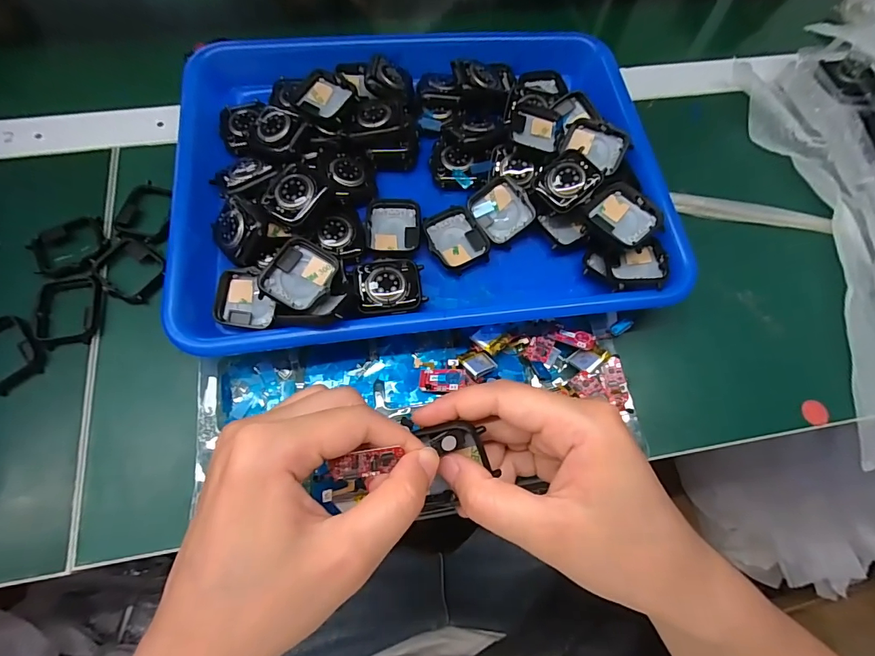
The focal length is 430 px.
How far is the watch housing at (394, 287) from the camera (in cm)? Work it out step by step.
Endpoints: (353, 298), (426, 298)
Real size: about 4.6 cm
Apparent size = 426 - 353 = 73 px
Depth = focal length * real size / apparent size = 430 * 4.6 / 73 = 27.1 cm
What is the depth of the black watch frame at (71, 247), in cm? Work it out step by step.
Endpoints: (35, 262), (105, 237)
Real size: about 5.1 cm
Apparent size = sqrt((105 - 35)^2 + (262 - 237)^2) = 74 px
Depth = focal length * real size / apparent size = 430 * 5.1 / 74 = 29.6 cm
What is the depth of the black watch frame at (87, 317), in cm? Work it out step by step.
Endpoints: (67, 277), (67, 345)
Real size: about 4.4 cm
Apparent size = 345 - 277 = 68 px
Depth = focal length * real size / apparent size = 430 * 4.4 / 68 = 27.8 cm
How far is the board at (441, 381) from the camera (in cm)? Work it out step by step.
Endpoints: (419, 381), (469, 381)
Real size: about 3.1 cm
Apparent size = 469 - 419 = 50 px
Depth = focal length * real size / apparent size = 430 * 3.1 / 50 = 26.7 cm
